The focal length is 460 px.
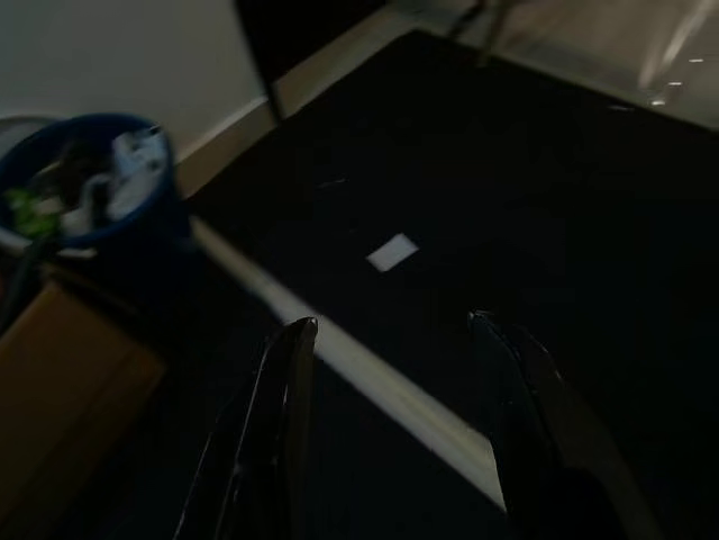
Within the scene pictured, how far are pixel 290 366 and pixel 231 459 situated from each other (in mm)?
21

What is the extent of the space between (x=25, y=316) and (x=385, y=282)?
0.590m

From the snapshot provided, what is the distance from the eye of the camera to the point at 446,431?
2.490 ft

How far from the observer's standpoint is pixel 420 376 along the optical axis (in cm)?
81.6

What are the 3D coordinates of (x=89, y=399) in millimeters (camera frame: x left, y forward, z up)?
(427, 720, -213)

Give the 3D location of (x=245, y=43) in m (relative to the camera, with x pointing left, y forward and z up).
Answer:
(0.265, 1.053, 0.507)

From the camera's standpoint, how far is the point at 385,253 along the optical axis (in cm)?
96.8

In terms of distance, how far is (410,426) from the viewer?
77.2 cm

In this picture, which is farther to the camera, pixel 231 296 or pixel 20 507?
pixel 231 296

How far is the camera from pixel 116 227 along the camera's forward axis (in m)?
0.722

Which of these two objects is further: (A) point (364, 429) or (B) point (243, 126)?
(B) point (243, 126)

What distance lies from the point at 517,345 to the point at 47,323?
0.698m

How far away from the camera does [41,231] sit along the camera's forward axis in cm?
71.0

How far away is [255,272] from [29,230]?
0.410 metres

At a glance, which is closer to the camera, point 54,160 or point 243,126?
point 54,160

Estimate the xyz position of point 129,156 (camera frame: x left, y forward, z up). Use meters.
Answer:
(0.406, 0.805, 0.189)

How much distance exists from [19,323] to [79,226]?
21.9 cm

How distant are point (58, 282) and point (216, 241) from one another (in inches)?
17.51

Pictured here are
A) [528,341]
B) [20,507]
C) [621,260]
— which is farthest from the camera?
[621,260]

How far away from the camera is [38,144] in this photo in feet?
2.693

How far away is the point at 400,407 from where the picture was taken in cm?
79.1

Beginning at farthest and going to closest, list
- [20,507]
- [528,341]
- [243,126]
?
[243,126], [20,507], [528,341]

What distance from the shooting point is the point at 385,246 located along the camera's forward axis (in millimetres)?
977
